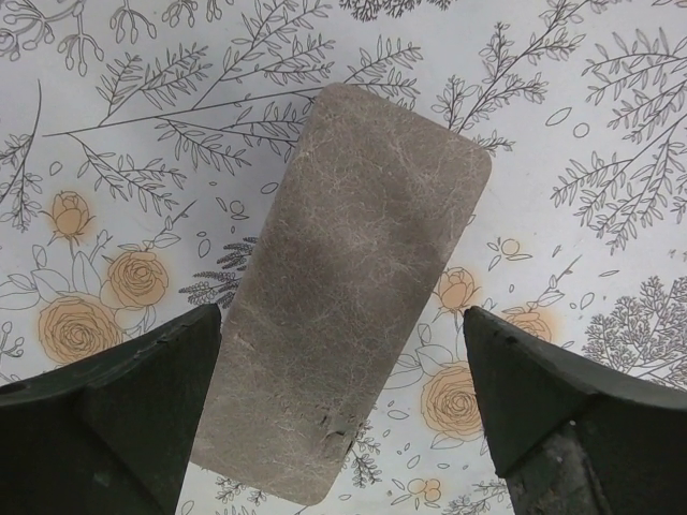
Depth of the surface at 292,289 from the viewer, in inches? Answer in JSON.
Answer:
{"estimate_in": 6.0}
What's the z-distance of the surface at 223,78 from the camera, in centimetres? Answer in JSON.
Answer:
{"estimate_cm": 17.0}
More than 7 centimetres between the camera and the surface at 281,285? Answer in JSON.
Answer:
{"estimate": true}
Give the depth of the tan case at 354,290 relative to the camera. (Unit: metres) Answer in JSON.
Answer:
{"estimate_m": 0.152}
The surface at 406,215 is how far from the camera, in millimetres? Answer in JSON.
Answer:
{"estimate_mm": 146}
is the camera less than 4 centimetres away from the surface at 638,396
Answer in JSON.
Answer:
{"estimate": false}
